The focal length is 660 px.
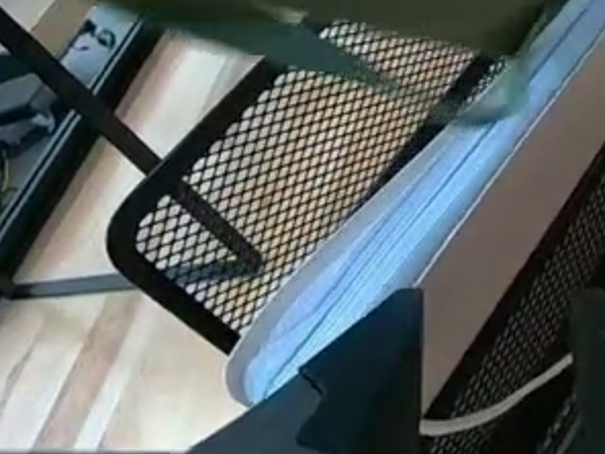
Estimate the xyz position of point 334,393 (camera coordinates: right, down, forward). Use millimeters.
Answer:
(4, 17, 71)

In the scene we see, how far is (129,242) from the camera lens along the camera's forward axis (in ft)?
0.555

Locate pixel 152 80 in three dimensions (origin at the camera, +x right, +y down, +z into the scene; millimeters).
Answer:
(-117, -117, 559)

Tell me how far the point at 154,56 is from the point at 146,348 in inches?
12.39

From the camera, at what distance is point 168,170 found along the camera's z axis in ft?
0.554

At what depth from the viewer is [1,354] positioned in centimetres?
42.7

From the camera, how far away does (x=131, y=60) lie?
1.933 feet

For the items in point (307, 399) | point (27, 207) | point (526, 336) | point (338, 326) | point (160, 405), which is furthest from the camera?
point (27, 207)

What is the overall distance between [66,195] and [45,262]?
6.5cm

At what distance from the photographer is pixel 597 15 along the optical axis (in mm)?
136

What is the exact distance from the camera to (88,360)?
1.239 feet

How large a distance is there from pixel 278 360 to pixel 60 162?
0.444m

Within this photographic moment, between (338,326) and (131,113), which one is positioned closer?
(338,326)

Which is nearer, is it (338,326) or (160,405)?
(338,326)

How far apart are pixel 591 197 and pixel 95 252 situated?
0.340 m

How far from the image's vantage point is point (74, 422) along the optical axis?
0.353 m

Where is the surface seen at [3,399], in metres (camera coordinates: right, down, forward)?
(-0.157, 0.093, 0.398)

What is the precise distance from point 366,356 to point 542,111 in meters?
0.076

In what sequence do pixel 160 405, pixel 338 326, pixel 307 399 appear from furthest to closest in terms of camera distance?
pixel 160 405
pixel 338 326
pixel 307 399

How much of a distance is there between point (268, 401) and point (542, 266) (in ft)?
0.371

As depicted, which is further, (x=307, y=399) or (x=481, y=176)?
(x=481, y=176)

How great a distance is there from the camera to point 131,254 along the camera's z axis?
0.169 metres

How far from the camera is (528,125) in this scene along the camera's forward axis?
12.9 cm
